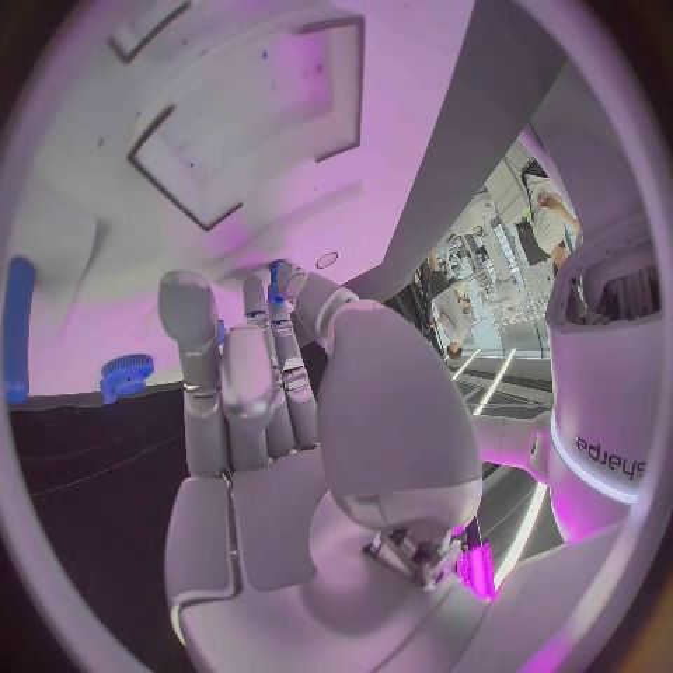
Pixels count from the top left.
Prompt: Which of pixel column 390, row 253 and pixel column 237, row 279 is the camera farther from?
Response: Pixel column 390, row 253.

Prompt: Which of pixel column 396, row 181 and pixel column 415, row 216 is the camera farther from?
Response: Pixel column 415, row 216.

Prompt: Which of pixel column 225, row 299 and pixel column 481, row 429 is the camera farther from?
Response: Pixel column 481, row 429.

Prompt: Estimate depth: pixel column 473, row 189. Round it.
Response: 17 cm.

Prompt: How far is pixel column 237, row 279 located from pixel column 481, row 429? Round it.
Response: 51 cm.

